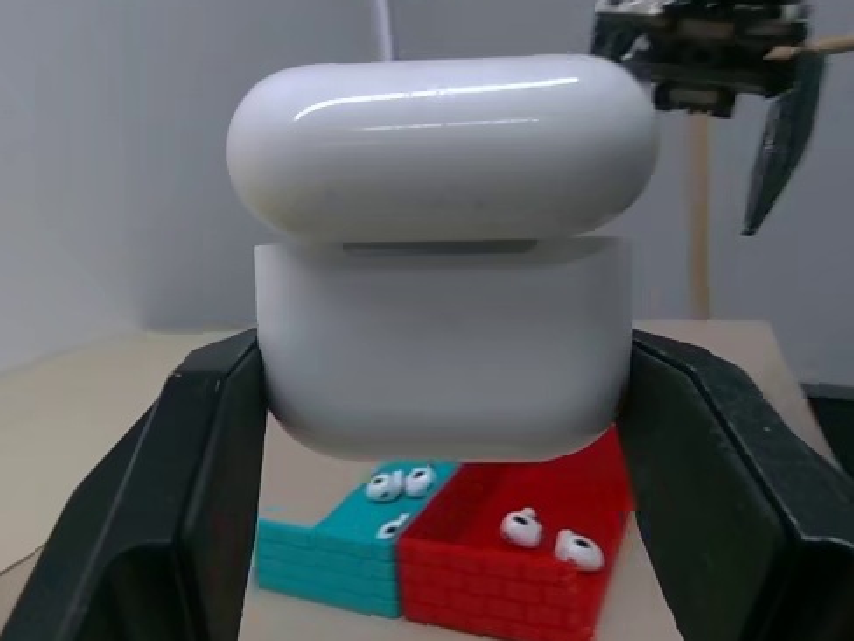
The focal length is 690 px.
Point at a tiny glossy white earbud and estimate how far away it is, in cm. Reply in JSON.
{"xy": [574, 547], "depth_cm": 28.0}
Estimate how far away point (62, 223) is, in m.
0.839
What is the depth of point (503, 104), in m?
0.074
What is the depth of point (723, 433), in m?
0.069
